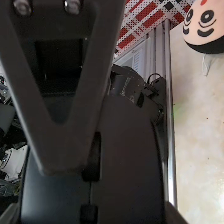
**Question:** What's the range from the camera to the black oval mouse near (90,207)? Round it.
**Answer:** about 8 cm

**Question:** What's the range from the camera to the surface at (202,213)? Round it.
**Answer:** about 33 cm

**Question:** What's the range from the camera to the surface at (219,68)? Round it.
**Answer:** about 42 cm

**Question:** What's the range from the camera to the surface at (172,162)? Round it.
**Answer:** about 40 cm

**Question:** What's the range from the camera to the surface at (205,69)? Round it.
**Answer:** about 44 cm

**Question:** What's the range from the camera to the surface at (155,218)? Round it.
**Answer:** about 8 cm

